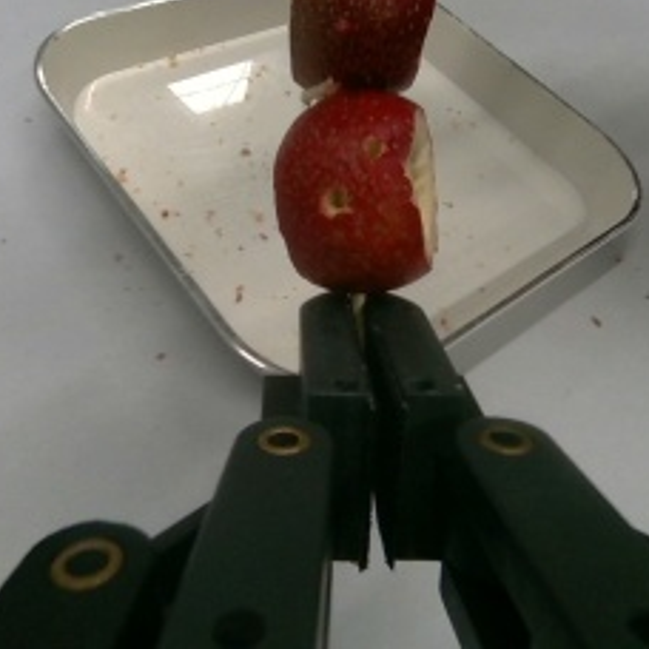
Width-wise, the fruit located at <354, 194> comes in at 2.3 cm.
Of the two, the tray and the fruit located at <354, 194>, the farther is the tray.
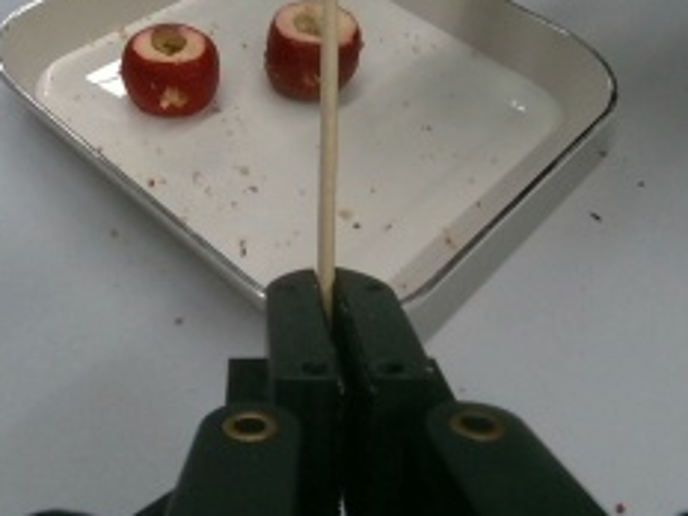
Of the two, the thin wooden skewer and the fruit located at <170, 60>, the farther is the fruit.
